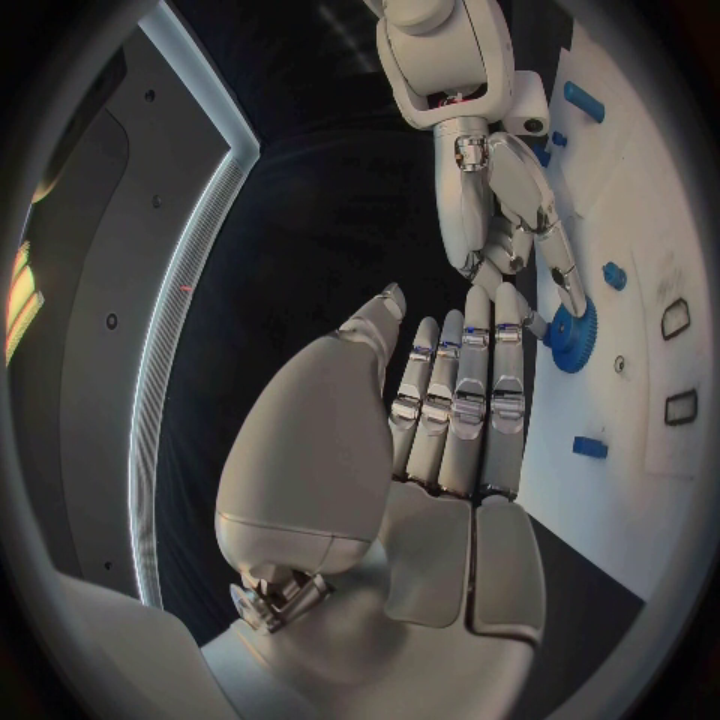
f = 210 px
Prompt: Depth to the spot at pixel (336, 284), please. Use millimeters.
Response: ~645 mm

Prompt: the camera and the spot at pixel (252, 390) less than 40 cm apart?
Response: no

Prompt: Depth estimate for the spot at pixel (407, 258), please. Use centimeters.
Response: ~59.5 cm

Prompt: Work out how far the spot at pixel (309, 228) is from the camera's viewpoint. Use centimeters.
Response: ~73.8 cm

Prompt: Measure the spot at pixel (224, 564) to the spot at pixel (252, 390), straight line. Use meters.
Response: ~0.585 m

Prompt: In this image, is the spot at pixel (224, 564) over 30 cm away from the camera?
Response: yes

